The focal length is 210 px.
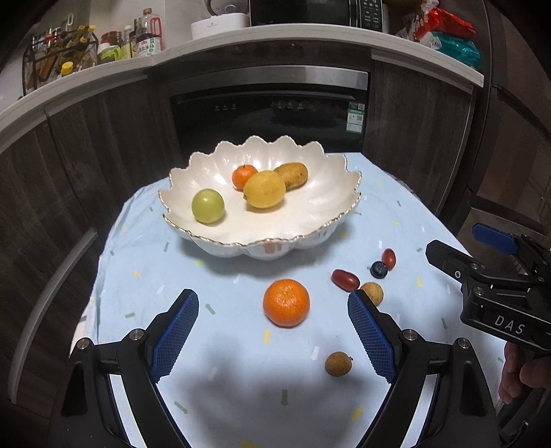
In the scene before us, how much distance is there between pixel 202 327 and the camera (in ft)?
0.631

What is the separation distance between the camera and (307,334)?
0.186 meters

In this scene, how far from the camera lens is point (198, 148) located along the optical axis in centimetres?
63.8

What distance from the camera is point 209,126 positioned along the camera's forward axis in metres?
0.578

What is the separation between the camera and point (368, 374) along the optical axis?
14.7cm

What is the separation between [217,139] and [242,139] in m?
0.083

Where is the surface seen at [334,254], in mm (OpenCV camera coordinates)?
(77, 26, 259)

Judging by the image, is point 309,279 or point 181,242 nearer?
point 309,279

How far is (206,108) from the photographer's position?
20.99 inches

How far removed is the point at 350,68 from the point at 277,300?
21.12 inches

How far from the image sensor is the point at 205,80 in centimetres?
46.7

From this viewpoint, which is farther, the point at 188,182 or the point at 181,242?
the point at 188,182

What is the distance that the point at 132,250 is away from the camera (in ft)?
0.865

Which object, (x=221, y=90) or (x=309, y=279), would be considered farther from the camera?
(x=221, y=90)

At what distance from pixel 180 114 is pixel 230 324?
0.652m

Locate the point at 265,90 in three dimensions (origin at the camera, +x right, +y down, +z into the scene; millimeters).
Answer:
(-21, -383, 470)

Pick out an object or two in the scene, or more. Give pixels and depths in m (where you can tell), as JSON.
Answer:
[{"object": "green round fruit", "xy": [208, 206], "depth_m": 0.273}, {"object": "small orange", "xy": [244, 176]}, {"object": "white scalloped bowl", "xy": [220, 237]}, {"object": "lemon", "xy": [264, 189], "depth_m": 0.284}, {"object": "mandarin", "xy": [286, 303], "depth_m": 0.181}, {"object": "brownish oval fruit", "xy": [292, 175], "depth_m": 0.336}]
